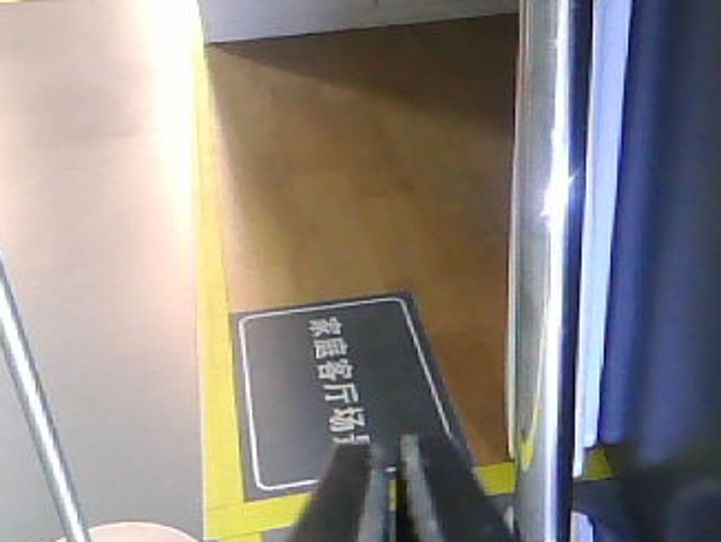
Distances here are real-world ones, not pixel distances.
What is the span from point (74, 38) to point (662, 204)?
230.5 cm

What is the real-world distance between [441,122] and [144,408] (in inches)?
44.33

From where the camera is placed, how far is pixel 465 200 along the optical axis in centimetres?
215.5

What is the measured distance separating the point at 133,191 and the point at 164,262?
0.313 meters

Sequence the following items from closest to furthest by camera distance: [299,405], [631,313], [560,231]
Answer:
[560,231] < [631,313] < [299,405]

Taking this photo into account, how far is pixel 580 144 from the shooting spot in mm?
940

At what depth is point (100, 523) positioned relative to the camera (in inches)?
56.00

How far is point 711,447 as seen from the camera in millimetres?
1087

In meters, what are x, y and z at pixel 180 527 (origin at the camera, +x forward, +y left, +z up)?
(1.408, 0.230, -0.327)

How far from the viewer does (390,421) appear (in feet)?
5.191

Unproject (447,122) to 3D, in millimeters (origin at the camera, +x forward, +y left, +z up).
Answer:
(2474, -199, 339)

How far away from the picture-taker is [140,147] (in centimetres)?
242.4

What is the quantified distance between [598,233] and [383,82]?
5.199ft

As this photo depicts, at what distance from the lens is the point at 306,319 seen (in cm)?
181.4

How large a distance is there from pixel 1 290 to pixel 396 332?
85.4 cm

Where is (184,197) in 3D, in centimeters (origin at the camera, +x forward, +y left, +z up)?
(220.5, 35.6, 14.8)

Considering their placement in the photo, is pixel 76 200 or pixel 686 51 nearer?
pixel 686 51

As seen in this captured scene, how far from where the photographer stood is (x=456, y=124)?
2473 mm

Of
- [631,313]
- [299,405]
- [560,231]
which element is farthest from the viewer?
[299,405]

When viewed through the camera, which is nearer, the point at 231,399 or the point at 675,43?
the point at 675,43

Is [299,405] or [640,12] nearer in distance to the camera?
[640,12]

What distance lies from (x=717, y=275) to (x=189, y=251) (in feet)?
3.965

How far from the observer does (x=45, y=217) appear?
7.089ft
